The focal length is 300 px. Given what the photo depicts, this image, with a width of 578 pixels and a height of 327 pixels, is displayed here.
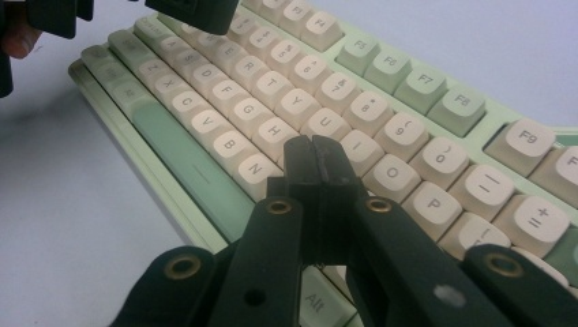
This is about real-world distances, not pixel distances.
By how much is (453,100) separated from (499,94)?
76mm

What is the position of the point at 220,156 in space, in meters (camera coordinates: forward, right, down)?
(0.134, -0.031, -0.003)

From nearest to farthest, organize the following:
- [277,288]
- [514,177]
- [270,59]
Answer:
[277,288]
[514,177]
[270,59]

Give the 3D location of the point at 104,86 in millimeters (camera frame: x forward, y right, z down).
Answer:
(170, -106, -44)

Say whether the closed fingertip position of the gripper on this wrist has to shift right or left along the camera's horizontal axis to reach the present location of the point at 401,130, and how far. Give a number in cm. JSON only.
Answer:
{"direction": "right", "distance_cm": 3.9}

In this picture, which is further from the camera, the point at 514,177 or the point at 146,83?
the point at 146,83

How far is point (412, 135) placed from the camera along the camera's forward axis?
124 mm

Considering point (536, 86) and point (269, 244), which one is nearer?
point (269, 244)

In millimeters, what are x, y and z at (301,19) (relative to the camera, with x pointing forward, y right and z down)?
(169, 8, -82)

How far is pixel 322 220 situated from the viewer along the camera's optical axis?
77 mm

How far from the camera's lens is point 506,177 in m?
0.110

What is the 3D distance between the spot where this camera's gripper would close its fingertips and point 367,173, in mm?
26

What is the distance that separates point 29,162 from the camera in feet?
0.576

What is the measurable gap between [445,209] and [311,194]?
6.4 centimetres

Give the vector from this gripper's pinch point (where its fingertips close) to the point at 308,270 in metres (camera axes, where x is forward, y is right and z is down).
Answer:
(-0.007, -0.002, 0.032)

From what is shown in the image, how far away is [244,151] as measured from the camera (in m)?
0.134

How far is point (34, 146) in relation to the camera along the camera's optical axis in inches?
7.15

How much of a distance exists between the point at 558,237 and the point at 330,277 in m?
0.077

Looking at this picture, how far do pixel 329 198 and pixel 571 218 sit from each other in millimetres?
98

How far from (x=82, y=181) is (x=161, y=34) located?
100 mm

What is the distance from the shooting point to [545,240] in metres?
0.099

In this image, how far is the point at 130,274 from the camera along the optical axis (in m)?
0.139

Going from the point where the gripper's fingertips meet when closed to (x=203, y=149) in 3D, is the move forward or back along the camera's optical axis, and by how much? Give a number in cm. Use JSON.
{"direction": "forward", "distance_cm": 3.0}

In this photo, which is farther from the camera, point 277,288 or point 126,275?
point 126,275

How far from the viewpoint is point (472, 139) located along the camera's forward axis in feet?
0.421

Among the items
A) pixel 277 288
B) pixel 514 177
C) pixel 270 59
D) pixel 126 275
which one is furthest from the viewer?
pixel 270 59

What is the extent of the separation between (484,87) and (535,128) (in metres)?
0.078
